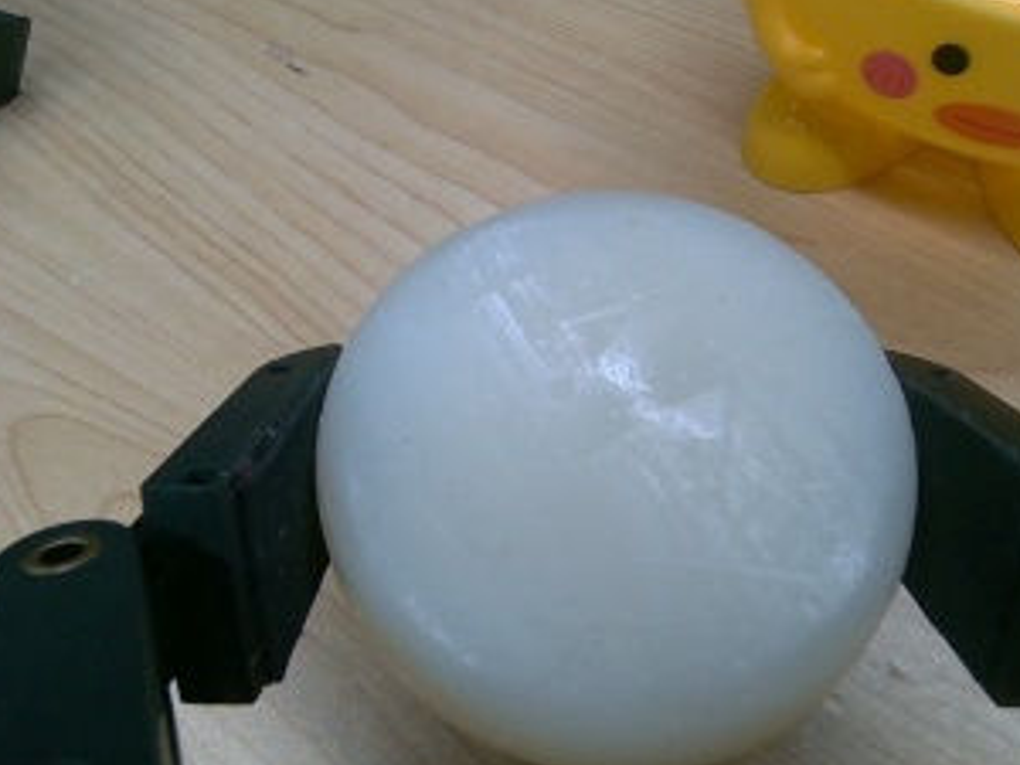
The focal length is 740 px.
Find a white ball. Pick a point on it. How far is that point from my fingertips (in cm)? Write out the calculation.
Where the fingertips would meet: at (594, 410), depth ~ 11.2 cm
White ball: at (620, 477), depth ~ 7.0 cm
Ahead = object depth - fingertip depth = 7.0 - 11.2 = -4.2 cm
Right of the fingertips ~ -0.1 cm
Down from the fingertips ~ 0.4 cm
Straight-line distance = sqrt(ahead**2 + right**2 + down**2) = sqrt((-4.2)**2 + (-0.1)**2 + 0.4**2) = 4.2 cm
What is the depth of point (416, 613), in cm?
6.9
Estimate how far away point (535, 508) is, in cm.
6.9
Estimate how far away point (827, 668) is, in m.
0.067
